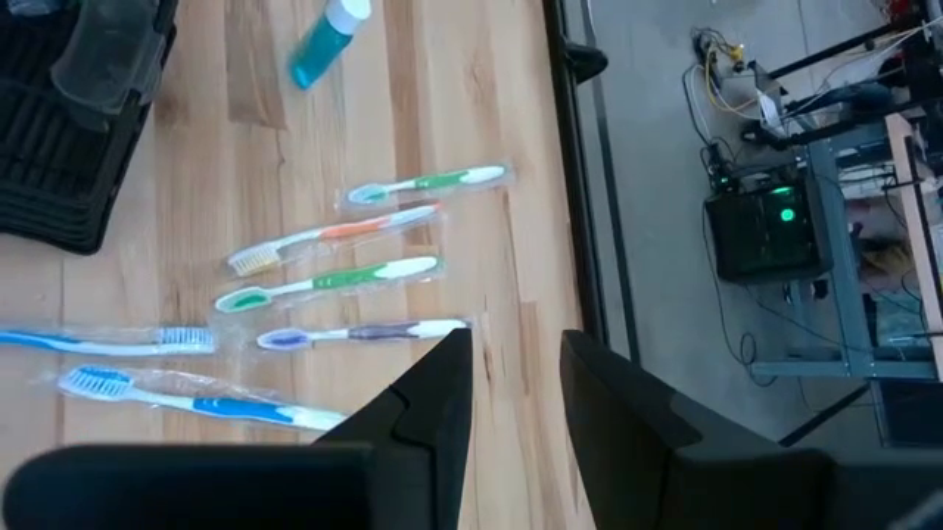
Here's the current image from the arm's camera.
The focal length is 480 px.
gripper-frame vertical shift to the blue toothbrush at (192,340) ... Down 8.9 cm
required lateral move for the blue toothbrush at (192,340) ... Left
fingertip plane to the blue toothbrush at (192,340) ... 16.0 cm
